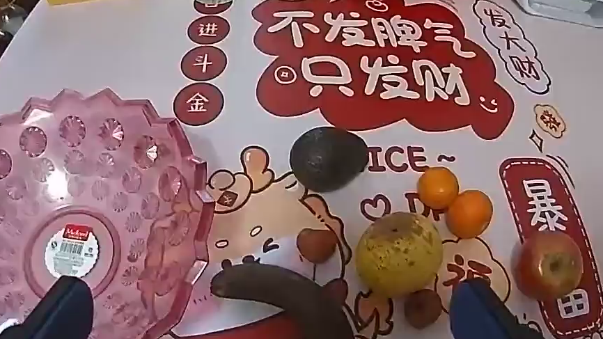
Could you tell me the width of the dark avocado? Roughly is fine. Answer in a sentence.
The dark avocado measures 7 cm across.
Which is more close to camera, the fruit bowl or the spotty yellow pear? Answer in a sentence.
Looking at the fruit bowl and the spotty yellow pear, what sits nearer the lens is the spotty yellow pear.
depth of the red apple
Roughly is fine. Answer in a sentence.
The red apple is at a depth of 30 cm.
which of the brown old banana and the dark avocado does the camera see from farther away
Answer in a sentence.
Of the brown old banana and the dark avocado, the camera is farther from the dark avocado.
